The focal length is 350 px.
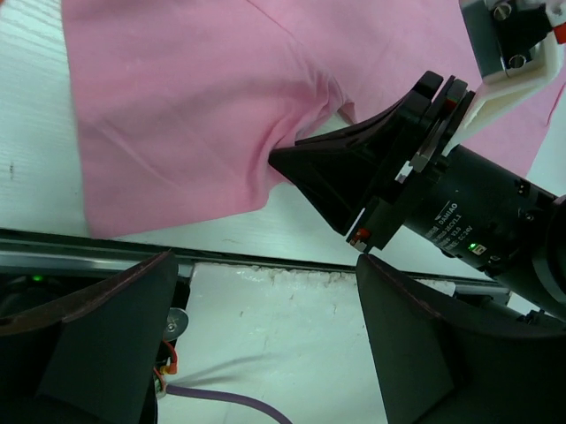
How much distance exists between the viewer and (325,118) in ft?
0.947

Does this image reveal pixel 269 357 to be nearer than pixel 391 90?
No

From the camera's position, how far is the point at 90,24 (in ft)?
0.611

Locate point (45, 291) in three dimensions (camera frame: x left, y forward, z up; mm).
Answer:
(132, 192, -41)

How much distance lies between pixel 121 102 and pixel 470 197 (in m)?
0.203

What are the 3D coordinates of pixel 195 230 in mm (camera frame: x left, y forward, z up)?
(63, 259, -10)

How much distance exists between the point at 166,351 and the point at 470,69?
15.98 inches

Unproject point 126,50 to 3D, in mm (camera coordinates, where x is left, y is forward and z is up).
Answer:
(89, 199, 97)

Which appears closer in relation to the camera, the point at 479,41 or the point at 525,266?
the point at 479,41

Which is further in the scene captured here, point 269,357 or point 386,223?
point 269,357

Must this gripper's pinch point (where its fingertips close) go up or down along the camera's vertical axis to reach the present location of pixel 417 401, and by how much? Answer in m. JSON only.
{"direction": "down", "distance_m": 0.030}

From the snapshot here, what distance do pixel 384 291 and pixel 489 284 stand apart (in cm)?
55.2

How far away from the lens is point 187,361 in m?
0.292

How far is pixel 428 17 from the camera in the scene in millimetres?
312

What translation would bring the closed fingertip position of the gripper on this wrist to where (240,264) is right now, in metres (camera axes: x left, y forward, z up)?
(0.028, 0.142, -0.023)

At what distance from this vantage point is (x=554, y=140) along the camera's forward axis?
53.0cm

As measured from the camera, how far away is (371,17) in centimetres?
28.0

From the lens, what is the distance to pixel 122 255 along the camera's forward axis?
23.6 centimetres

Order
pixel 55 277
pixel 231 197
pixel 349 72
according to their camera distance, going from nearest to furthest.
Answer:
pixel 55 277, pixel 231 197, pixel 349 72

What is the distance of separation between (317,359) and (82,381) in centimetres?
34.1

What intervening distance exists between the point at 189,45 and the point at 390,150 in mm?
141

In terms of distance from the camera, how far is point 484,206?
0.173 meters

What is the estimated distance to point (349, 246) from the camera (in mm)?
356

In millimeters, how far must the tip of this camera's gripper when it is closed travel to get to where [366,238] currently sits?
85

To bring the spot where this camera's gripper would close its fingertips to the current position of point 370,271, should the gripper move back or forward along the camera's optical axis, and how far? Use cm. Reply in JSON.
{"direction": "back", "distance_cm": 2.1}

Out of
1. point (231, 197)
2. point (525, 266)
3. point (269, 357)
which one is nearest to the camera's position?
point (525, 266)

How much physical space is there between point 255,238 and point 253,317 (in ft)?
0.256
